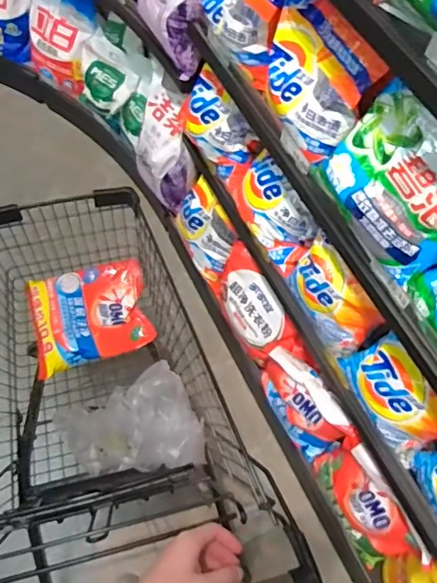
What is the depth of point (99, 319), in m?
1.113
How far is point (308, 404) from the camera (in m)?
1.210
